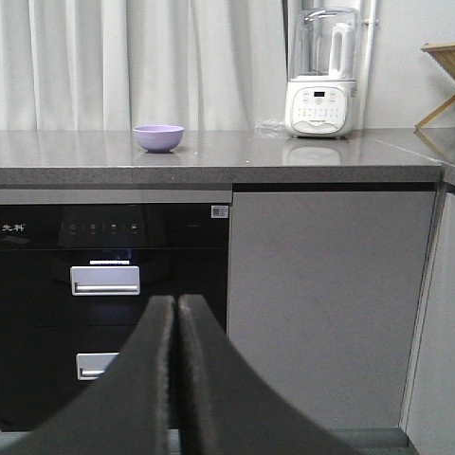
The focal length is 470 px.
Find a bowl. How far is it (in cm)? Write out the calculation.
Position in the image: (158, 137)
Edges: (136, 139), (181, 139)
Apparent size = 181 - 136 = 45 px
True size ≈ 11.4 cm
Distance = focal length * true size / apparent size = 470 * 11.4 / 45 = 119.1 cm
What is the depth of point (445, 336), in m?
1.042
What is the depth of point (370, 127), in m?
1.652
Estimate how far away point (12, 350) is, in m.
1.188
